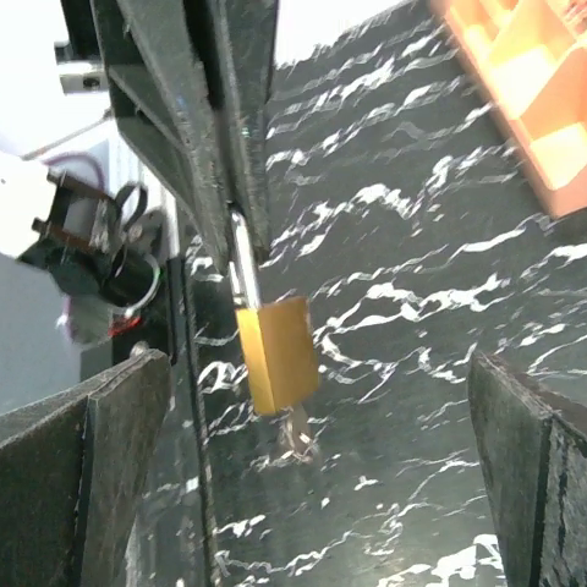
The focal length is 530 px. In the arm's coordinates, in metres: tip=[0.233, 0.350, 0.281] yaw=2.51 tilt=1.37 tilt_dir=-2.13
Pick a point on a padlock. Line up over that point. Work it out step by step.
Padlock: pixel (275, 335)
Spot straight below the gripper: (315, 361)
Gap right in the image: about -0.002 m
Gap up in the image: about 0.000 m
Image right, in the arm's axes = (cos(yaw), sin(yaw)) = (cos(2.51), sin(2.51)) = (-0.807, 0.590)
Image up, in the arm's axes = (-sin(yaw), cos(yaw)) = (-0.590, -0.807)
Move = gap right * image right + gap up * image up = -0.002 * (-0.807, 0.590) + 0.000 * (-0.590, -0.807) = (0.002, -0.001) m
Target = tip + move = (0.233, 0.350) + (0.002, -0.001) = (0.235, 0.349) m
Distance to move = sqrt(0.002^2 + (-0.001)^2) = 0.002 m
Lined up to begin with (within 0.02 m)? 0.002 < 0.02, so yes
